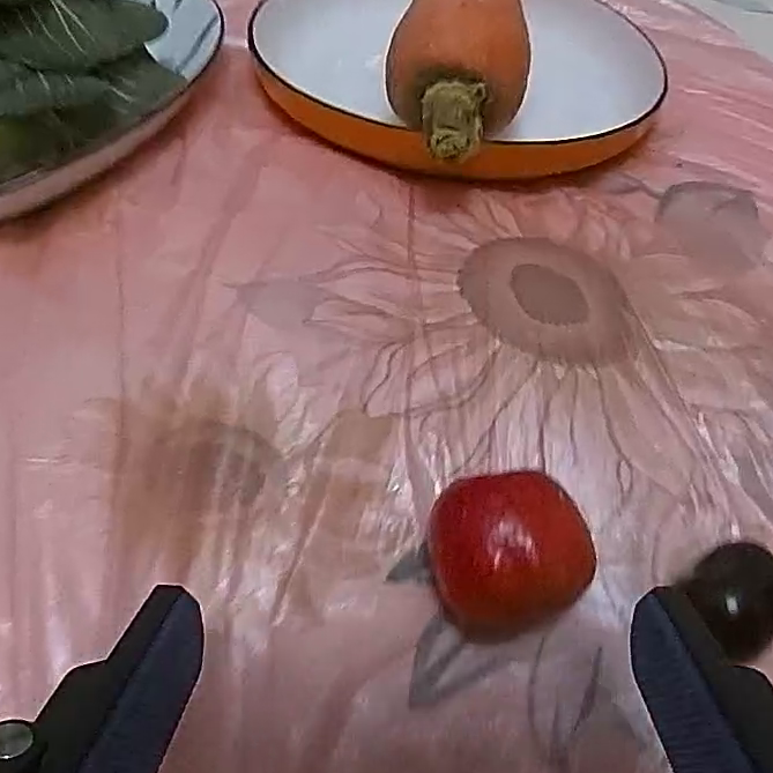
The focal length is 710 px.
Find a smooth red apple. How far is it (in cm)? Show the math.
Pixel: (512, 556)
Opposite edges: (434, 584), (579, 511)
Span in the image = √((579 - 434)² + (584 - 511)²) = 162 px
Actual span ≈ 3.3 cm
Distance from the camera = focal length × actual span / span in the image = 710 × 3.3 / 162 = 14.5 cm
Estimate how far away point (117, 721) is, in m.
0.080
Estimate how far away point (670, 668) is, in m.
0.099
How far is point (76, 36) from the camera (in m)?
0.189
